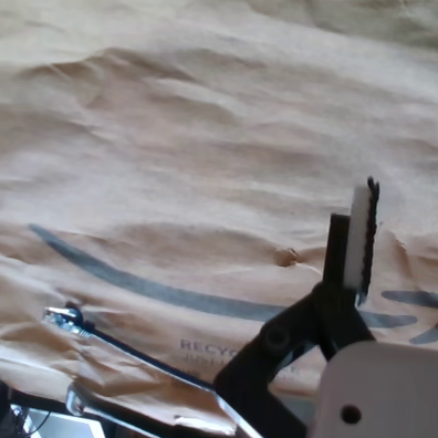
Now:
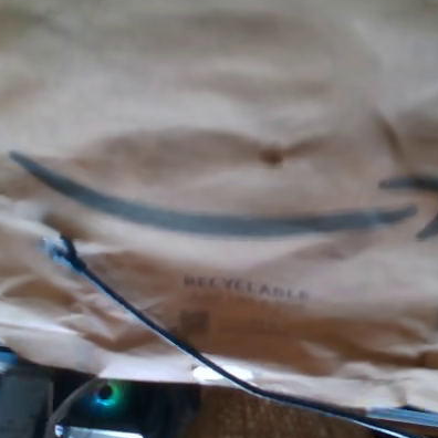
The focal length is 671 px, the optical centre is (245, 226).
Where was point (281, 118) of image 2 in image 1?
[300, 230]
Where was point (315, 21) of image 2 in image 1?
[347, 163]
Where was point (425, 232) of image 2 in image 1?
[420, 339]
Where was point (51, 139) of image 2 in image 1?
[73, 219]
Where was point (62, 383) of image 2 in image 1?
hidden
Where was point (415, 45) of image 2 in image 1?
[437, 193]
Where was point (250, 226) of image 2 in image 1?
[254, 309]
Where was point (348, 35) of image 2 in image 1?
[376, 178]
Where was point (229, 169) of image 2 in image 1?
[242, 263]
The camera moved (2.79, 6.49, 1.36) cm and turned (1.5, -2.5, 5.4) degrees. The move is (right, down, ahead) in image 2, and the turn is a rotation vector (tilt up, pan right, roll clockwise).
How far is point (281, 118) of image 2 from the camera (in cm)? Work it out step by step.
In image 1: (300, 230)
Lens distortion: small
Without the rotation = (300, 230) rotated by (-1.5, 2.5, -5.4) degrees = (331, 241)
Disparity in y = 241 - 118 = 123 px
Pixels from centre = 241 - 226 = 15 px
Depth = (focal length × move down - pixels from centre × move ahead) / disparity = (671 × 6.49 - 15 × 1.36) / 123 = (4354.79 - 20.4) / 123 = 4334.39 / 123 = 35.2 cm
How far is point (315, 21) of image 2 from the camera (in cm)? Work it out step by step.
In image 1: (347, 163)
Lens distortion: small
Without the rotation = (347, 163) rotated by (-1.5, 2.5, -5.4) degrees = (371, 170)
Disparity in y = 170 - 21 = 149 px
Pixels from centre = 170 - 226 = -56 px
Depth = (focal length × move down - pixels from centre × move ahead) / disparity = (671 × 6.49 - (-56) × 1.36) / 149 = (4354.79 - (-76.16)) / 149 = 4430.95 / 149 = 29.7 cm
